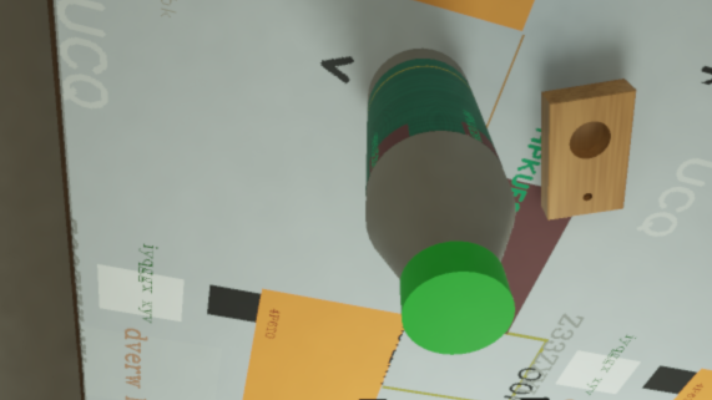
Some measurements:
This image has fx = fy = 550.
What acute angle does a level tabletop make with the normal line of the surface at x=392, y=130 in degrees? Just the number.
0
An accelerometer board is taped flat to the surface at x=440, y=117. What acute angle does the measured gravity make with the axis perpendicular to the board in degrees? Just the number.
90
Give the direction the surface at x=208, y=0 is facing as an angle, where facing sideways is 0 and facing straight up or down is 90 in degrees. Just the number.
90
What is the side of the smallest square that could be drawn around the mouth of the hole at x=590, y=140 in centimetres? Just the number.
2.0
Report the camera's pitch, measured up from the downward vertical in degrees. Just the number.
32
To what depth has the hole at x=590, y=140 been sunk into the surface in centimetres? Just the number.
1.0
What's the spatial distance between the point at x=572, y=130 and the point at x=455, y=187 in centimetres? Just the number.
12.8
